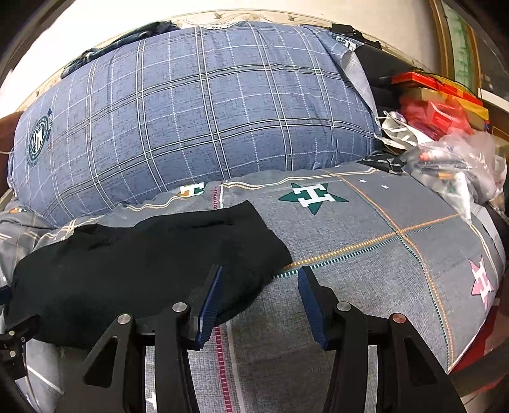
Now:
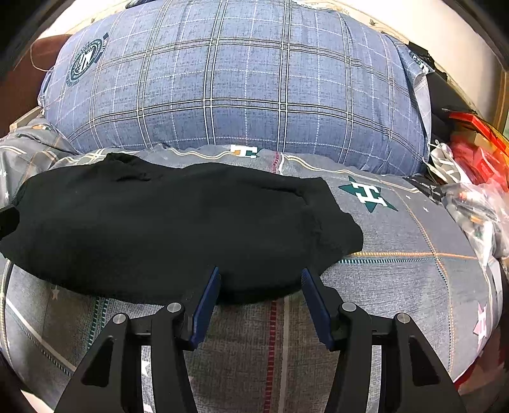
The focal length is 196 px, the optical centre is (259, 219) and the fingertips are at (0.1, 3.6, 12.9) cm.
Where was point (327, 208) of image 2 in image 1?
[252, 231]
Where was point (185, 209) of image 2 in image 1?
[136, 265]
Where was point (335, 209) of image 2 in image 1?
[260, 230]
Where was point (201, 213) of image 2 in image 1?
[150, 265]
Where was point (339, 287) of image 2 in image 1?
[280, 302]
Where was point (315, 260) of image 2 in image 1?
[247, 282]
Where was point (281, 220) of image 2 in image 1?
[210, 254]
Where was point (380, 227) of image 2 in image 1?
[325, 227]
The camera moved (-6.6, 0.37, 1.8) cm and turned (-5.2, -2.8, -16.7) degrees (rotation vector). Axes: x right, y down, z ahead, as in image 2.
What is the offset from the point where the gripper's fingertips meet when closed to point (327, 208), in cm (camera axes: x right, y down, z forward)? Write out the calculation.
Same point in image 1: (252, 231)
Lens distortion: small
With the camera's turn undone = (252, 231) rotated by (5.2, 2.8, 16.7) degrees = (261, 212)
Parallax in x = 261 - 327 = -66 px
Pixels from centre = 261 - 259 = 2 px
Depth = (focal length * move right - pixels from centre * move ahead) / parallax = (196 * (-6.6) - 2 * 1.8) / (-66) = (-1293.6 - 3.6) / (-66) = -1297.2 / (-66) = 19.7 cm
Right of the camera ≈ 7.1 cm
Down from the camera ≈ -1.1 cm
From the fingertips = (right, down, depth) - fingertips = (7.1, -1.1, 19.7) - (0.1, 3.6, 12.9) = (7.0, -4.7, 6.8) cm
If I closed now, would that point be between the fingertips? no
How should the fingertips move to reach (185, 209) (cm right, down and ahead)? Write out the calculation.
Same point in image 1: (136, 265)
Lens distortion: too large to triangulate
Depth by eye ≈ 17.5 cm
Right of the camera ≈ -7.0 cm
Down from the camera ≈ -0.9 cm
From the fingertips = (right, down, depth) - fingertips = (-7.0, -0.9, 17.5) - (0.1, 3.6, 12.9) = (-7.1, -4.5, 4.6) cm
If I closed now, would that point be between the fingertips? no
